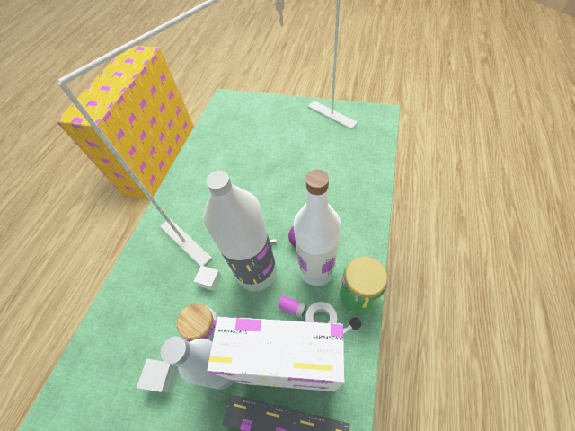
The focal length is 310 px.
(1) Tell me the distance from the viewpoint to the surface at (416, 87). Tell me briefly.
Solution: Roughly 194.6 cm.
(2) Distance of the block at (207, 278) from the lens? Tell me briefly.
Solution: Estimated at 62.4 cm.
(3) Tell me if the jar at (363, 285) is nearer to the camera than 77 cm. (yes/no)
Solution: Yes
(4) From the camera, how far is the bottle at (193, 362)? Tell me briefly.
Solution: Looks like 39.1 cm.
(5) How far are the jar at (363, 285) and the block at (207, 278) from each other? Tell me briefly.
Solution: Straight line: 31.1 cm.
